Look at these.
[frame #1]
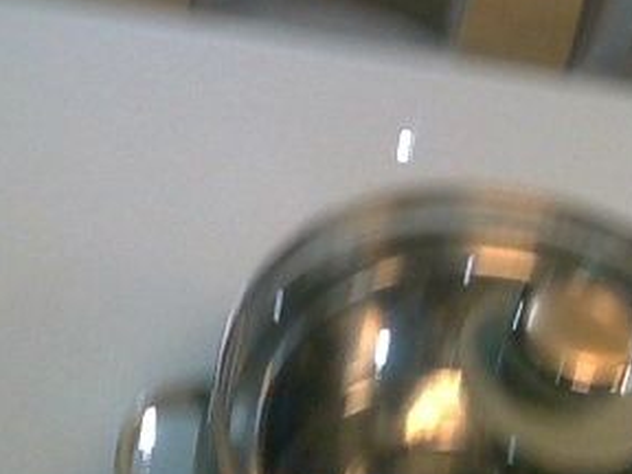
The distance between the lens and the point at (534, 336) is 0.298 m.
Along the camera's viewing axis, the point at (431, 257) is 0.374 m out.
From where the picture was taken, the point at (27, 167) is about 0.601 m away.
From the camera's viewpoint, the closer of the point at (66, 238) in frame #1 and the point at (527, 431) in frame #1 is the point at (527, 431) in frame #1.
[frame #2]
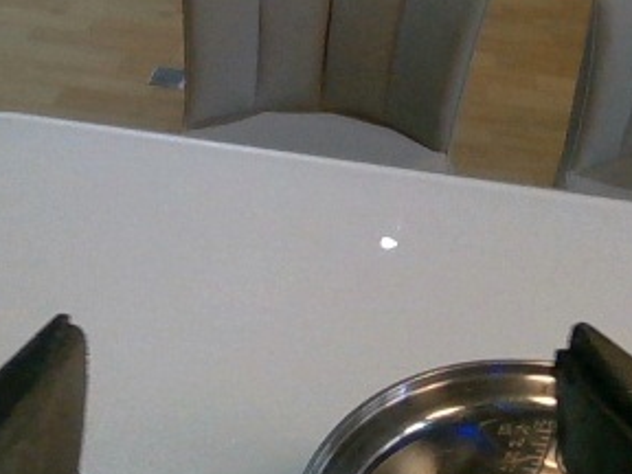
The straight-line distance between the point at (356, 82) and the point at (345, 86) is 0.024 m.
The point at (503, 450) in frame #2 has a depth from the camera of 0.410 m.
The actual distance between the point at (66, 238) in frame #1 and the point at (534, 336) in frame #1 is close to 0.353 m.
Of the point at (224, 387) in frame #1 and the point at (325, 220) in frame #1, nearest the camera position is the point at (224, 387) in frame #1.
